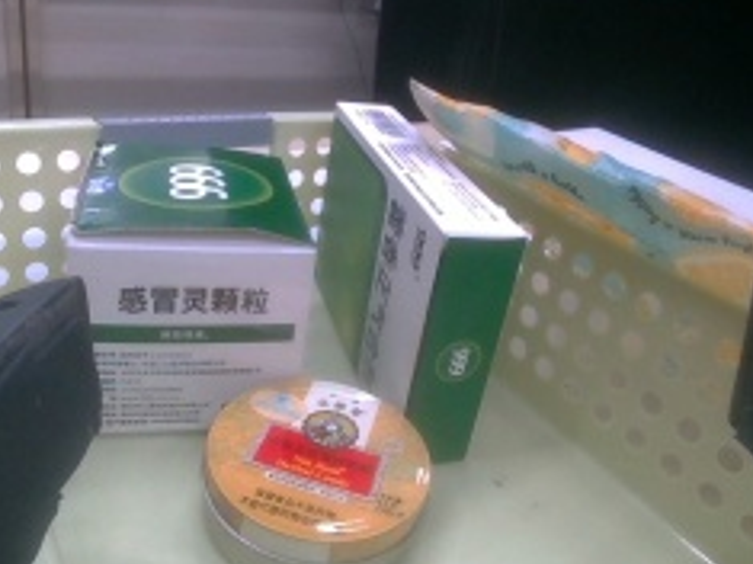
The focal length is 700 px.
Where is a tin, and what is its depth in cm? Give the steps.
Pixel: (315, 504)
Edges: (206, 487), (430, 487)
Size in pixels = 430 − 206 = 224 px
True size ≈ 6.6 cm
Distance = focal length × true size / size in pixels = 700 × 6.6 / 224 = 20.6 cm
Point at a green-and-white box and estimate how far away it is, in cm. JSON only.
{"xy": [190, 293], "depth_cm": 22.0}
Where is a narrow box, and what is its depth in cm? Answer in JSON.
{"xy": [421, 273], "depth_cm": 22.3}
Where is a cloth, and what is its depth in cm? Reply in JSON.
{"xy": [629, 203], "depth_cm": 21.5}
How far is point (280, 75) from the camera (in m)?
1.808
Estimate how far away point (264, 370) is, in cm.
24.0
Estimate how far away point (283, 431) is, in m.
0.222
